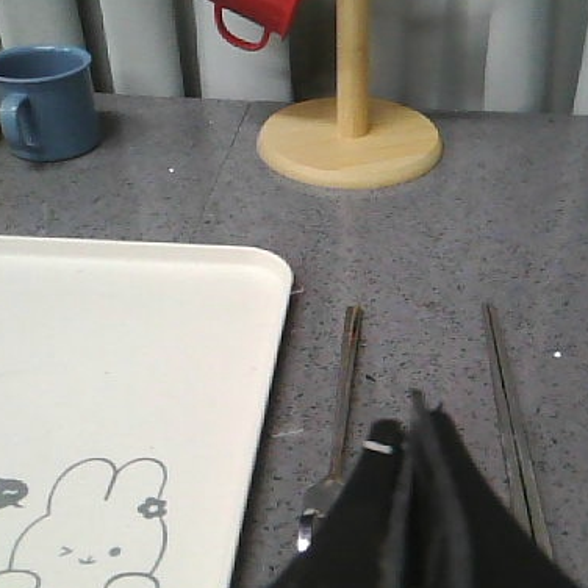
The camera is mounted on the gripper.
Question: Compute the x-y correction (tool frame, no approach) needed to point the gripper at the thin shiny metal utensil at (524, 494). Round it.
Answer: 2 inches to the right and 6 inches down, roughly.

Question: In this image, how far are the gripper's fingertips from the tray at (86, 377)? Round it.
Answer: About 13 inches straight-line.

Question: Measured only along the gripper's pointing direction, how far away from the fingertips is the thin shiny metal utensil at (524, 494)? Round it.
Answer: About 7 inches along the axis.

